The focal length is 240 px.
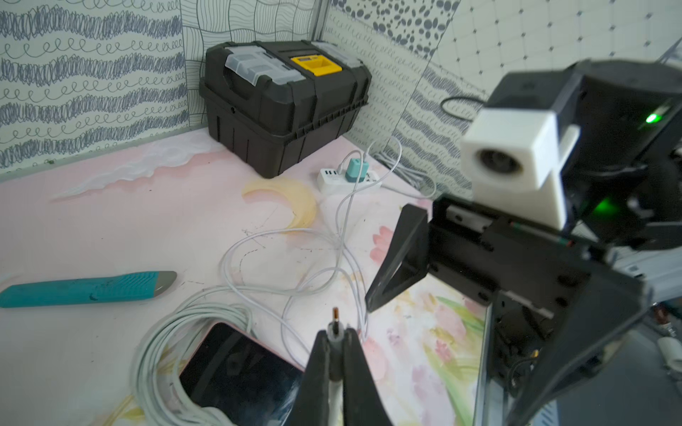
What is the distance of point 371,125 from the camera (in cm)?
76.4

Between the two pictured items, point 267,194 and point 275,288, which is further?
point 267,194

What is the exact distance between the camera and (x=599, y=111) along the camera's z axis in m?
0.148

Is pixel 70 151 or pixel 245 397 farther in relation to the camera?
pixel 70 151

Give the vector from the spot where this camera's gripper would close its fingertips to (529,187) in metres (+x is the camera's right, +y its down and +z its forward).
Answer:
(0.090, -0.059, 0.017)

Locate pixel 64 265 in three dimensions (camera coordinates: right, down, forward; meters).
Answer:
(-0.339, 0.068, 0.297)

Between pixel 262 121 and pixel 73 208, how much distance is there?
0.978ft

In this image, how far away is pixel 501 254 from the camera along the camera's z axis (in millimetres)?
155

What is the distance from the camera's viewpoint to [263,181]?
506 mm

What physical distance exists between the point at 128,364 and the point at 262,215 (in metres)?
0.254

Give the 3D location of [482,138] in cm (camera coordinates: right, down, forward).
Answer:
(6.9, -3.0, 11.2)

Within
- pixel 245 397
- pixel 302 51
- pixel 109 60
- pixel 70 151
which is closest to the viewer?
pixel 245 397

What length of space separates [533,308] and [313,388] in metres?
0.168

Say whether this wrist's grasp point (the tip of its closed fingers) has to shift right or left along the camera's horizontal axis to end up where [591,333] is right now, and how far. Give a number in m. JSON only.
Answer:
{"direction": "right", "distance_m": 0.114}

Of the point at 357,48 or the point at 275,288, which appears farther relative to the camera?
the point at 357,48

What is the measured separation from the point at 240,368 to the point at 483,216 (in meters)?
0.282

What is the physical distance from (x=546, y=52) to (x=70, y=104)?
0.856 m

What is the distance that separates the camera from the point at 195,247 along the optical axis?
367 millimetres

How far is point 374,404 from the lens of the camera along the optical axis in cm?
6.1

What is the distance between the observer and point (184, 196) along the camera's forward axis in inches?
16.52

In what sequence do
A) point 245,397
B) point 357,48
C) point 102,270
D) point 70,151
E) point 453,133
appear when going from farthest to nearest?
point 357,48, point 453,133, point 70,151, point 102,270, point 245,397

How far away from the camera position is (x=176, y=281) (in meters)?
0.328

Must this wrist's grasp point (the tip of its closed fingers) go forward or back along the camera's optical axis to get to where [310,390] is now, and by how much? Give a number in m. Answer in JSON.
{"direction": "back", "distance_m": 0.030}

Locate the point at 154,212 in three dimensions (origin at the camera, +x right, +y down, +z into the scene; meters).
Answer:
(-0.290, 0.008, 0.381)

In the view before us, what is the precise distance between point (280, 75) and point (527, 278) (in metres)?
0.436

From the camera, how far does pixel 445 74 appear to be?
591 millimetres

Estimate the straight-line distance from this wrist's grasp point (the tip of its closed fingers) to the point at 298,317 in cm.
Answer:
27.9
